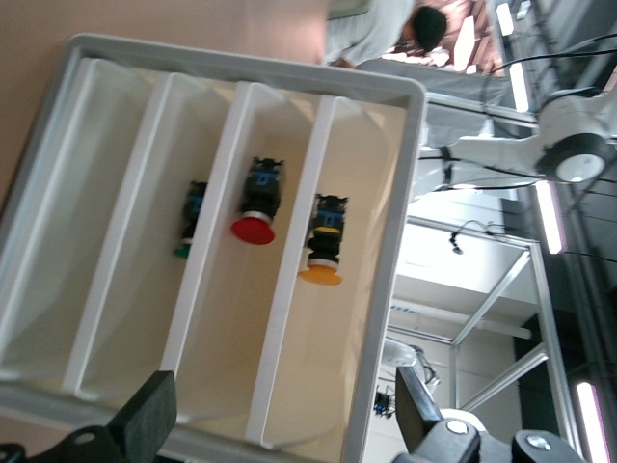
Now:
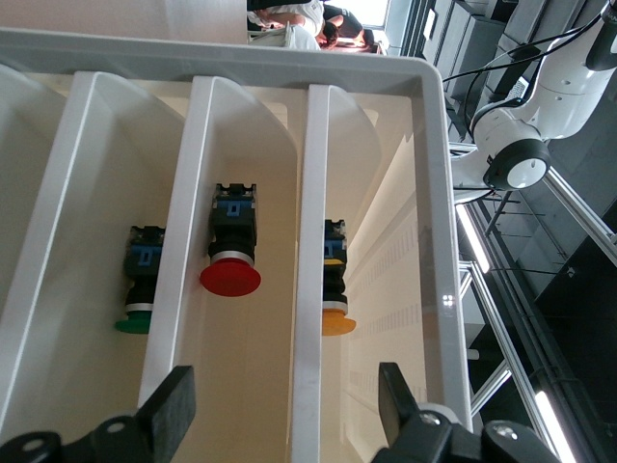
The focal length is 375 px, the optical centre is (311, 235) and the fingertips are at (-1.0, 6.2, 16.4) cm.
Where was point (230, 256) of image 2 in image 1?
[254, 215]
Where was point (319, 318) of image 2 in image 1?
[295, 270]
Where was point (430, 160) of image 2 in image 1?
[402, 164]
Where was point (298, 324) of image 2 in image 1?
[280, 272]
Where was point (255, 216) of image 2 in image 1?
[279, 186]
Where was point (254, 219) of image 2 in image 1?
[278, 188]
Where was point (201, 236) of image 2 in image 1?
[236, 197]
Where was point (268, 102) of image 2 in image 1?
[296, 100]
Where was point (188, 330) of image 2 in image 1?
[217, 264]
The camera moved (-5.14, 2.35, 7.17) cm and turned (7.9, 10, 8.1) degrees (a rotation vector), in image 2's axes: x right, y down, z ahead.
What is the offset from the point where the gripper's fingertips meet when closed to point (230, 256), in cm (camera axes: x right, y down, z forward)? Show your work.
Same point in image 1: (254, 215)
Lens distortion: small
Corrected for the turn = (254, 215) rotated by (-7.9, -10, -8.1) degrees = (186, 280)
Parallax in x = 186 − 230 = -44 px
Pixels from centre = 186 − 311 = -125 px
Depth = (focal length × move right − pixels from centre × move ahead) ÷ parallax = (375 × (-5.14) − (-125) × 7.17) ÷ (-44) = (-1927.5 − (-896.25)) ÷ (-44) = -1031.25 ÷ (-44) = 23.4 cm
Right of the camera = (x − centre x) × depth ÷ focal length = (230 − 311) × 23.4 ÷ 375 = -5.1 cm
Down from the camera = (y − centre y) × depth ÷ focal length = (256 − 235) × 23.4 ÷ 375 = 1.3 cm
Offset = (right, down, depth) − fingertips = (-5.1, 1.3, 23.4) − (-1.0, 6.2, 16.4) = (-4.1, -4.9, 7.0) cm
Between the fingers? no
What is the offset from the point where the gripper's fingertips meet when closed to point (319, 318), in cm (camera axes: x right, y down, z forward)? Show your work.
Same point in image 1: (295, 270)
Lens distortion: small
Corrected for the turn = (295, 270) rotated by (-7.9, -10, -8.1) degrees = (236, 331)
Parallax in x = 236 − 319 = -83 px
Pixels from centre = 236 − 311 = -75 px
Depth = (focal length × move right − pixels from centre × move ahead) ÷ parallax = (375 × (-5.14) − (-75) × 7.17) ÷ (-83) = (-1927.5 − (-537.75)) ÷ (-83) = -1389.75 ÷ (-83) = 16.7 cm
Right of the camera = (x − centre x) × depth ÷ focal length = (319 − 311) × 16.7 ÷ 375 = 0.4 cm
Down from the camera = (y − centre y) × depth ÷ focal length = (318 − 235) × 16.7 ÷ 375 = 3.7 cm
Offset = (right, down, depth) − fingertips = (0.4, 3.7, 16.7) − (-1.0, 6.2, 16.4) = (1.4, -2.5, 0.3) cm
Between the fingers? no
